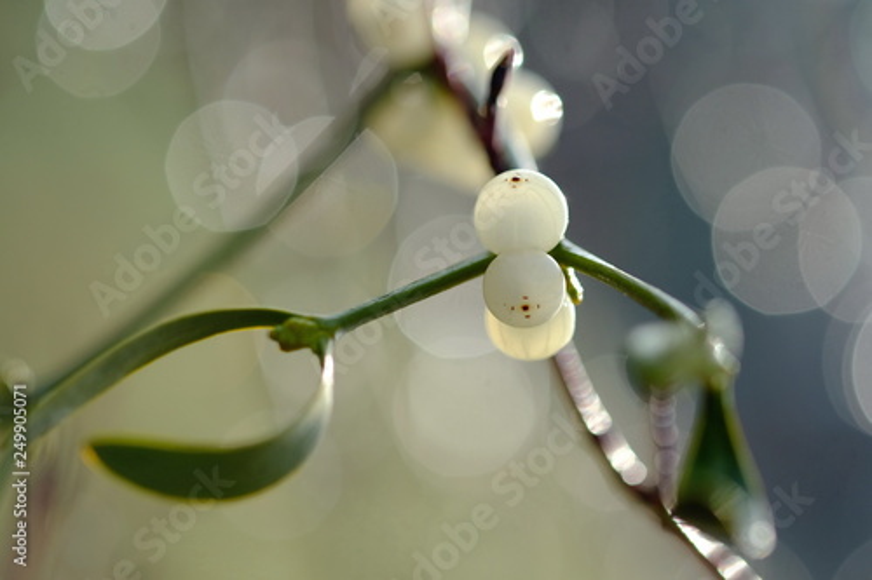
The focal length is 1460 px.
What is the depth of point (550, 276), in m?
0.13
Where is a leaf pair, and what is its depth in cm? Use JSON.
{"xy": [190, 458], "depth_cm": 11.6}
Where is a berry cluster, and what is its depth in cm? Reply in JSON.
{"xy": [524, 265], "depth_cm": 12.8}
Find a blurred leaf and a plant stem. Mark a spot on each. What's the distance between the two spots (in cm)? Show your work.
Blurred leaf: pixel (136, 357), depth ≈ 12.6 cm
Plant stem: pixel (238, 239), depth ≈ 15.9 cm
Gap across the image ≈ 1.2 cm
Depth gap = 15.9 - 12.6 = 3.3 cm
Distance = √(gap across the image² + depth gap²) = √(1.2² + 3.3²) = 3.5 cm
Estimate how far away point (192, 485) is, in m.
0.12
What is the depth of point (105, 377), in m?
0.13
